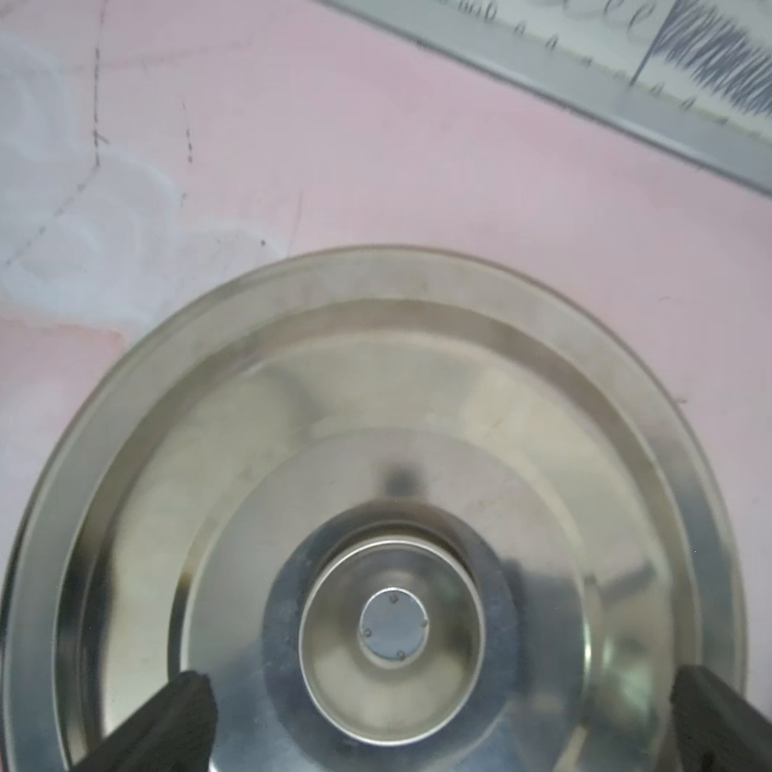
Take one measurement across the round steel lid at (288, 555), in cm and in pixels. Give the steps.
Physical size: about 26.3 cm
Edges: (14, 555), (734, 555)
Size in the image = 734 - 14 = 720 px
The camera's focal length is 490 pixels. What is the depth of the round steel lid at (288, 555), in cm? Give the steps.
Distance = focal length * physical size / size in the image = 490 * 26.3 / 720 = 17.9 cm
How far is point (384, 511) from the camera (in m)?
0.173
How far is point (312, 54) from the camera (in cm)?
20.4
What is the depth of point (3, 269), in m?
0.182
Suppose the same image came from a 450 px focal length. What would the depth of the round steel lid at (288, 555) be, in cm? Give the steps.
Distance = focal length * physical size / size in the image = 450 * 26.3 / 720 = 16.4 cm
